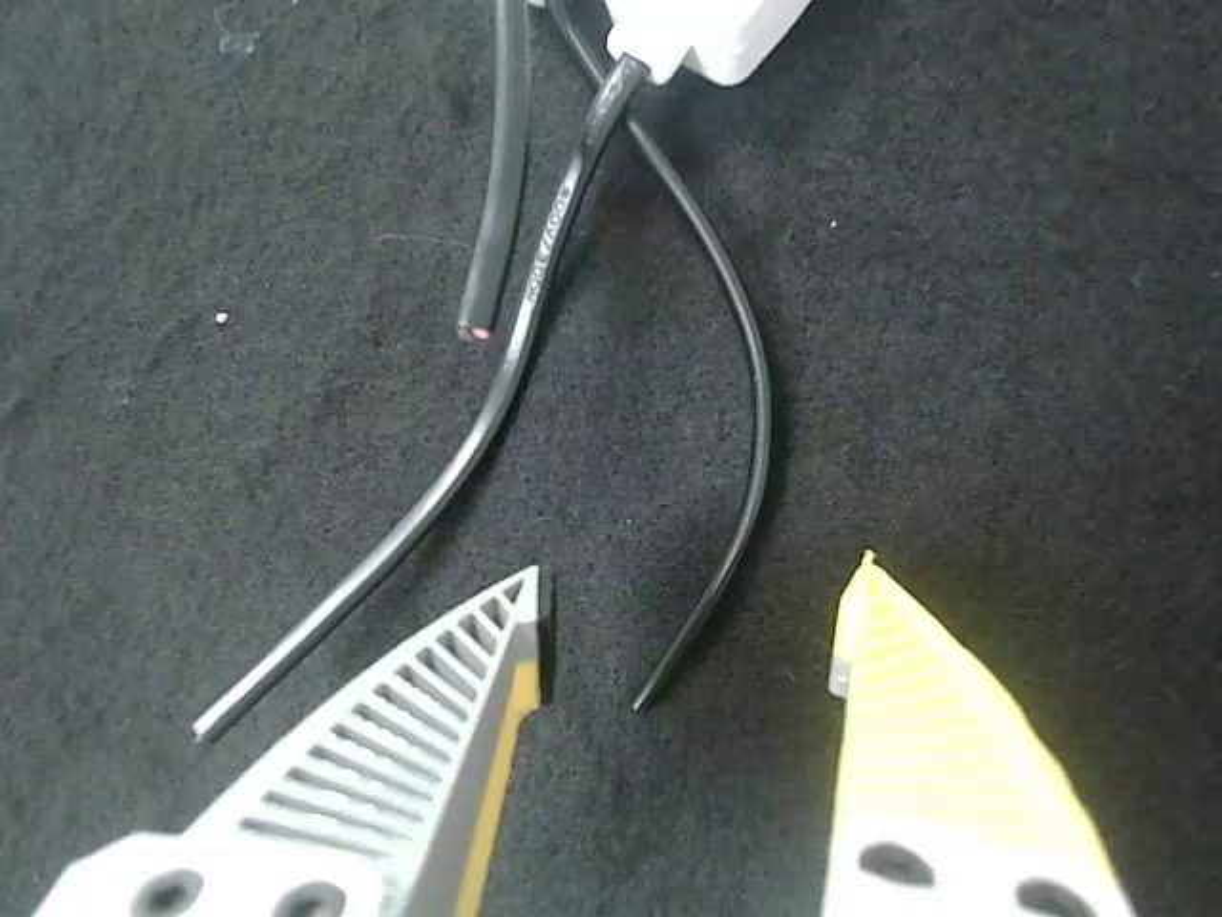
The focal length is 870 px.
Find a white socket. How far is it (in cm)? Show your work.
Location: (697, 29)
Edge pixels: (608, 43), (779, 43)
Size in the image = 779 − 608 = 171 px
Real size ≈ 2.7 cm
Depth = focal length × real size ÷ size in the image = 870 × 2.7 ÷ 171 = 13.7 cm
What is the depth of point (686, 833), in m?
0.139
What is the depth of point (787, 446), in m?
0.140
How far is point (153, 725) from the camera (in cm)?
16.1
